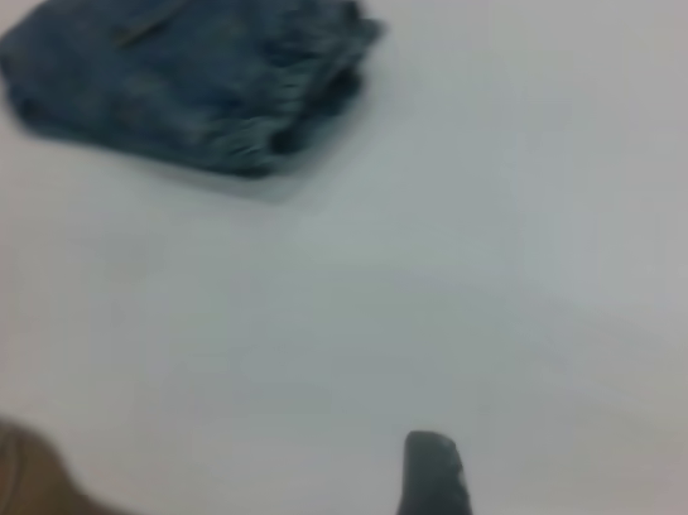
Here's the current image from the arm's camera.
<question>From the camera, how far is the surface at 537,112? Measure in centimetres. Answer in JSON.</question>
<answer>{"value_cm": 56.8}</answer>
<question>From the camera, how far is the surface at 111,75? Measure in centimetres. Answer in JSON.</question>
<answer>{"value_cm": 54.5}</answer>
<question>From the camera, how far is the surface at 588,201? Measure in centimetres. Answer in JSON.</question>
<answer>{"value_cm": 52.0}</answer>
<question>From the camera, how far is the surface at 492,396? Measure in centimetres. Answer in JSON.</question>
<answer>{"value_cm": 44.4}</answer>
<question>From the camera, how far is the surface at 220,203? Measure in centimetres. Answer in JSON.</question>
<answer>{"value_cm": 53.1}</answer>
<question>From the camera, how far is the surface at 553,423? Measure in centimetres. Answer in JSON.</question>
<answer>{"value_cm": 43.4}</answer>
